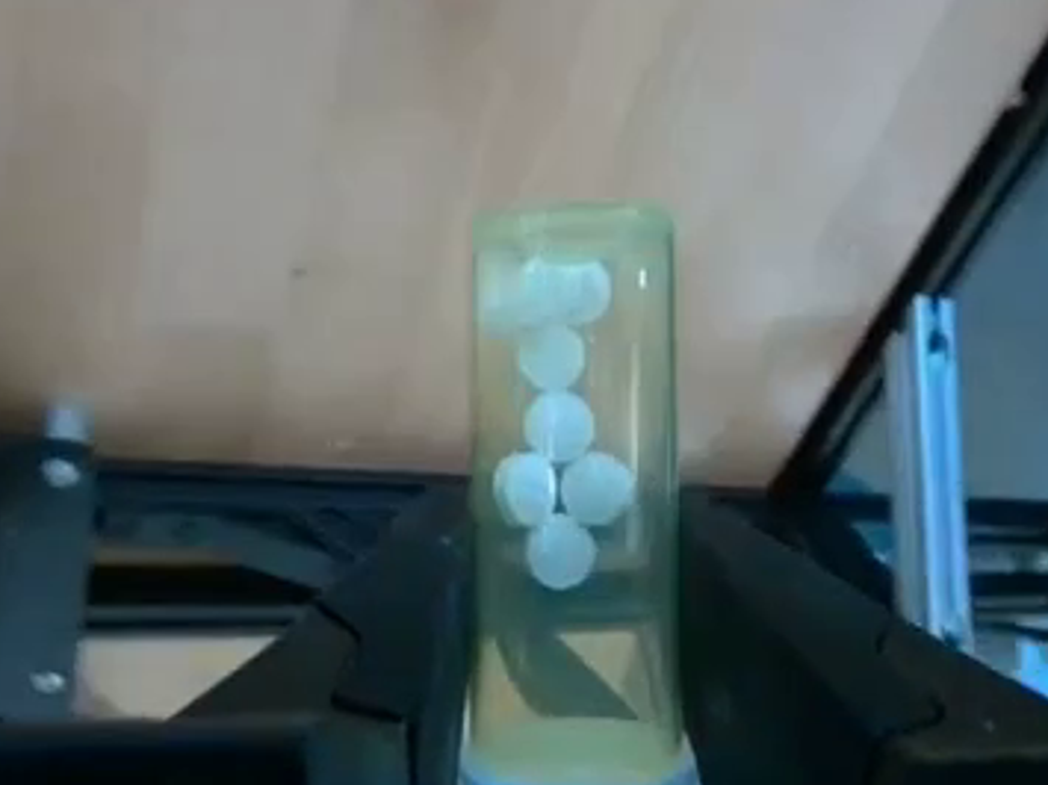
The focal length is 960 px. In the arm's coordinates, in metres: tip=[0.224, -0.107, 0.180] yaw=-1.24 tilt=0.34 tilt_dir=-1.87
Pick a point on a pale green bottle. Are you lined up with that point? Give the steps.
Pale green bottle: pixel (562, 529)
Going straight down, the gripper lands at: (568, 528)
Gap right in the image: about -0.003 m
Gap up in the image: about 0.005 m
Image right, in the arm's axes = (cos(yaw), sin(yaw)) = (cos(-1.24), sin(-1.24)) = (0.325, -0.946)
Image up, in the arm's axes = (-sin(yaw), cos(yaw)) = (0.946, 0.325)
Move = gap right * image right + gap up * image up = -0.003 * (0.325, -0.946) + 0.005 * (0.946, 0.325) = (0.004, 0.004) m
Target = tip + move = (0.224, -0.107) + (0.004, 0.004) = (0.228, -0.103) m
Length of the move = sqrt(0.004^2 + 0.004^2) = 0.006 m
Lined up (within 0.02 m)? 0.006 < 0.02, so yes
